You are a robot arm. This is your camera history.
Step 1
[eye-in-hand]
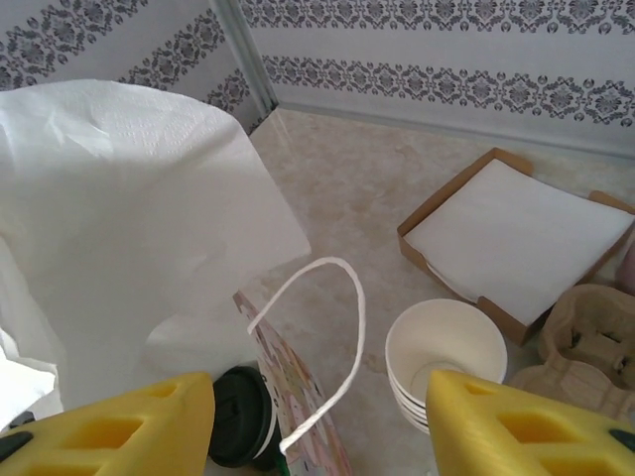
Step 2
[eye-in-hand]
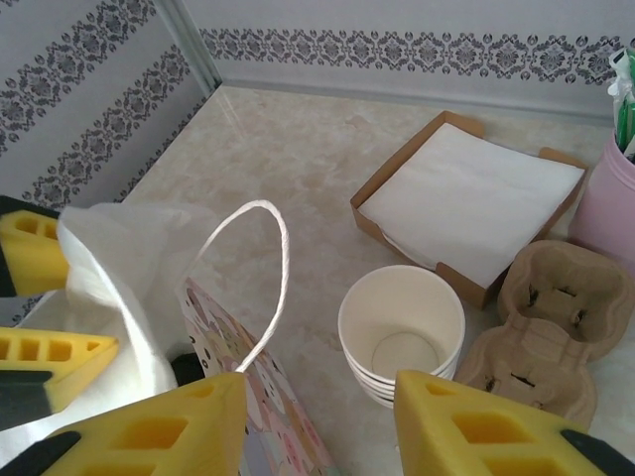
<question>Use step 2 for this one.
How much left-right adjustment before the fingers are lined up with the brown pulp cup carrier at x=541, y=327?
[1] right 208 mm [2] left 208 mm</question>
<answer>[1] right 208 mm</answer>
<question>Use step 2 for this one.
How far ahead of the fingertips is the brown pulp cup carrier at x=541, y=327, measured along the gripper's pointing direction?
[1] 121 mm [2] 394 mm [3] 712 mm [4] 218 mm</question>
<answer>[4] 218 mm</answer>
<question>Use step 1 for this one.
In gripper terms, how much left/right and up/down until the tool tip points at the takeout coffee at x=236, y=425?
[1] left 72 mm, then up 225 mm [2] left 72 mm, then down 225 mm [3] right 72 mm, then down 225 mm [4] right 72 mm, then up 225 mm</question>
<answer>[2] left 72 mm, then down 225 mm</answer>
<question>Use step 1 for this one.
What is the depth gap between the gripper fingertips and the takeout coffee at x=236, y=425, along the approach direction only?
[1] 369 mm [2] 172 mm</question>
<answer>[2] 172 mm</answer>
